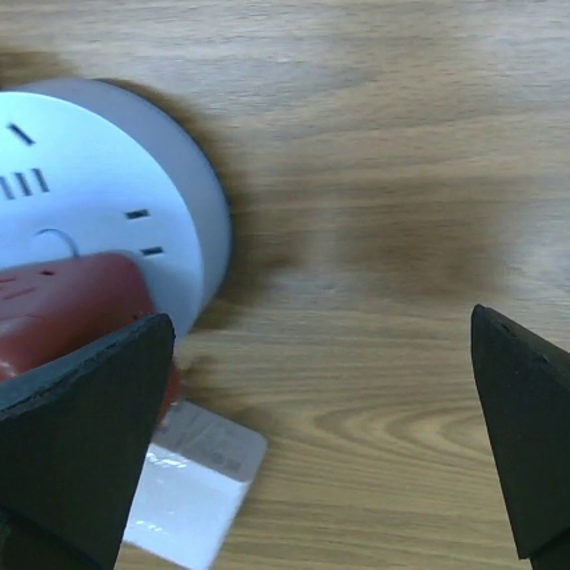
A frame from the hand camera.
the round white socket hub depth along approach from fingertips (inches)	1.6
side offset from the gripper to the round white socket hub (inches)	3.1 left
